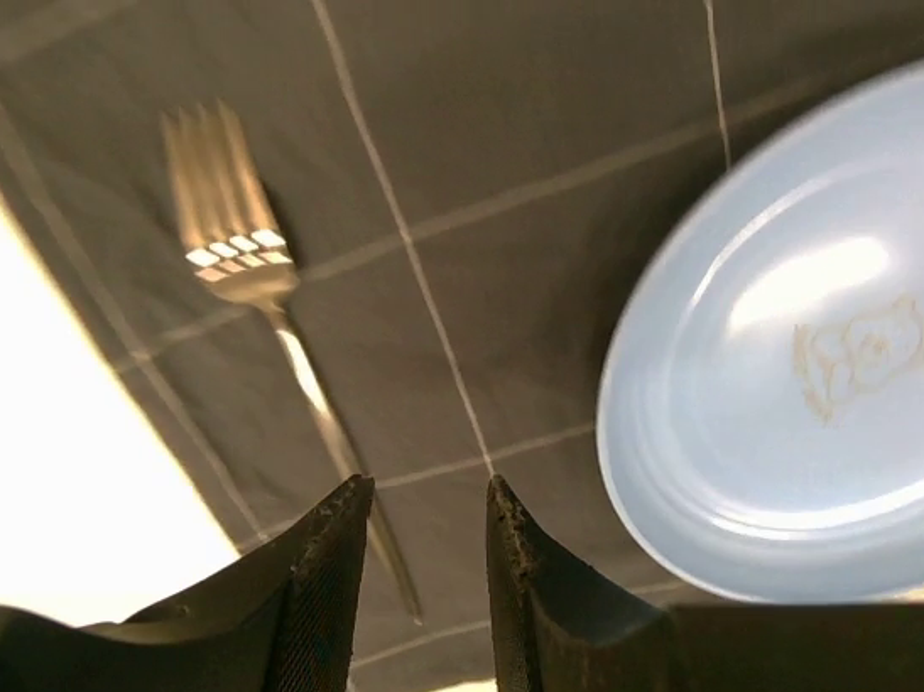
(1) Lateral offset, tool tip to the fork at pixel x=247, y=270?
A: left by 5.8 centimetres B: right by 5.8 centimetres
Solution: A
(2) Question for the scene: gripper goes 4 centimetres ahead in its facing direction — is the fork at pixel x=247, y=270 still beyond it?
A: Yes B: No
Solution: A
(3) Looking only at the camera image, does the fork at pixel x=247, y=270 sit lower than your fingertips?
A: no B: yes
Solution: A
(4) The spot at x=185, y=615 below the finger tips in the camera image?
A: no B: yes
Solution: B
